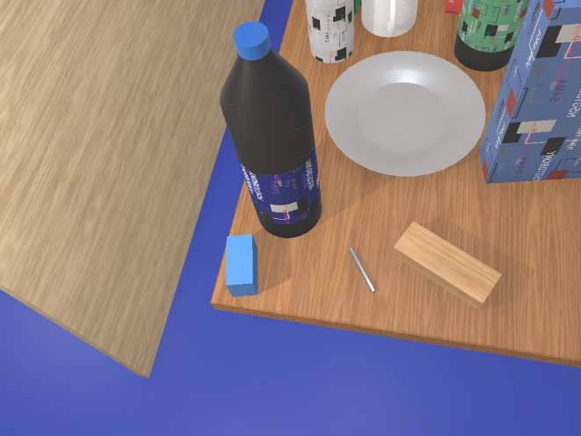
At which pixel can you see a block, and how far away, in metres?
(446,265), 0.650 metres

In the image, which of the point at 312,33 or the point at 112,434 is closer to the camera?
the point at 312,33

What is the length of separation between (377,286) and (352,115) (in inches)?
10.26

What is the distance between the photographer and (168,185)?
129.1 centimetres

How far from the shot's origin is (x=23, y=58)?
2.476 ft

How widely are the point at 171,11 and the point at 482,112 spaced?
74.8 centimetres

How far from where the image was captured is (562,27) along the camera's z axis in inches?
19.10

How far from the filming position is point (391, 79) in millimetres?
815

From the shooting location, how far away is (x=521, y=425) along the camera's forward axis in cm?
119.0

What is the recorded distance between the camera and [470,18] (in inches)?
29.47

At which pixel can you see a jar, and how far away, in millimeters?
(330,7), 747 millimeters

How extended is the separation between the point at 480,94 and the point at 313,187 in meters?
0.304

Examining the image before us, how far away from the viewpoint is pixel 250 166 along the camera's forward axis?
1.901ft

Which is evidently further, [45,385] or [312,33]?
[45,385]

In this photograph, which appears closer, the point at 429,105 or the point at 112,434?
the point at 429,105

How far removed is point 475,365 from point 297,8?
87.5cm

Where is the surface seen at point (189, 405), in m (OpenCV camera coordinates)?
(-0.235, 0.436, 1.284)

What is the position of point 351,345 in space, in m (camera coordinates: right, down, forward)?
(0.145, 0.304, 1.308)

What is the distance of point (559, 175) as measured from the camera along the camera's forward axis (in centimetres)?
70.6

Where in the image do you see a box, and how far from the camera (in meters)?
[575, 80], 0.547 meters
